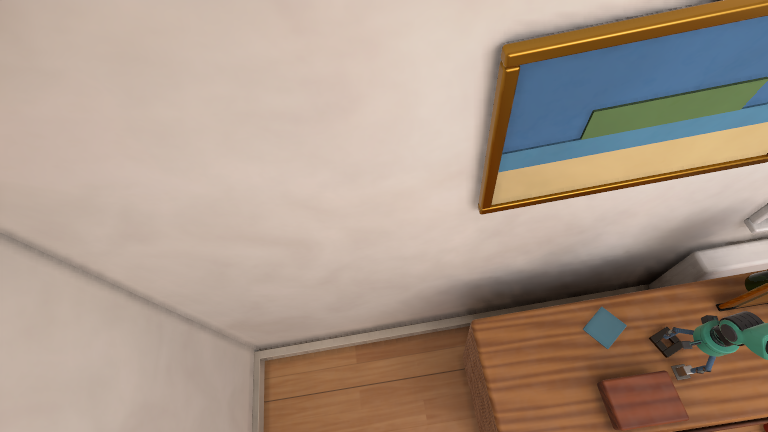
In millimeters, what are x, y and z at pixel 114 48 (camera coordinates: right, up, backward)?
(-452, 281, -658)

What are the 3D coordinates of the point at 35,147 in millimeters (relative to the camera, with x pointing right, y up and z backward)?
(-729, 143, -820)

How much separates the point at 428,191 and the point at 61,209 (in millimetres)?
979

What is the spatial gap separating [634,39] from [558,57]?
140mm

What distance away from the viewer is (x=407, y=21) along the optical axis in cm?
68.8

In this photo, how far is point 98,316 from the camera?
4.365 ft

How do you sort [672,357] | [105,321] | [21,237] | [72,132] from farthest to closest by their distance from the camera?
[672,357]
[105,321]
[21,237]
[72,132]

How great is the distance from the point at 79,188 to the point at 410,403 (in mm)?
1981

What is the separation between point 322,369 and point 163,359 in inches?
41.15

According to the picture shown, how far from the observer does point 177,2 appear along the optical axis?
1.994 feet

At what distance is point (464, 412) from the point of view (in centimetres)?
222.8

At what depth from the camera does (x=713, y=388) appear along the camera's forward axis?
141.3cm

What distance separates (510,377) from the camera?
4.973ft

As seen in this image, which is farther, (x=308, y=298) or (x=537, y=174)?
(x=308, y=298)

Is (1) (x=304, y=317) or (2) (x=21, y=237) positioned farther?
(1) (x=304, y=317)

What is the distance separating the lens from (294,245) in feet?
4.45

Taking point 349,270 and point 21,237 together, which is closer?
point 21,237

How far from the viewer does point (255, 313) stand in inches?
75.24

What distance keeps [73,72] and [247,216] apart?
1.814 feet

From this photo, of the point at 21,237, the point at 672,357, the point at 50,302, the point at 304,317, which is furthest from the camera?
the point at 304,317

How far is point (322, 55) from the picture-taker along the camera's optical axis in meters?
0.72

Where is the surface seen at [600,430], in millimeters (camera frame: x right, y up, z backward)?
(771, -764, -1396)

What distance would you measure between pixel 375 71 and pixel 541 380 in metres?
1.32
